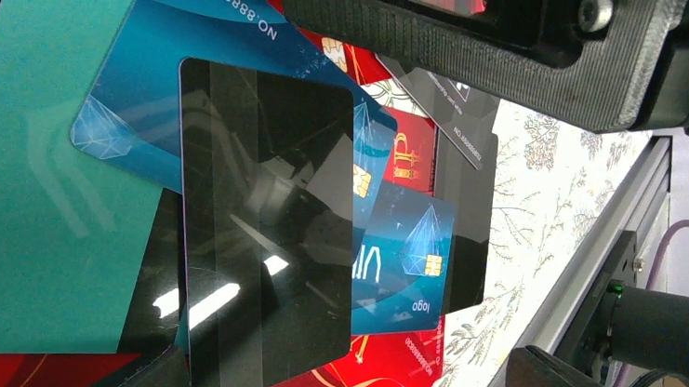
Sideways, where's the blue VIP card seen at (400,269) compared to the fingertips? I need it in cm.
2.0 cm right
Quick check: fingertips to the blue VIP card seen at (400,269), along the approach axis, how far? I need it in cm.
Approx. 5.7 cm
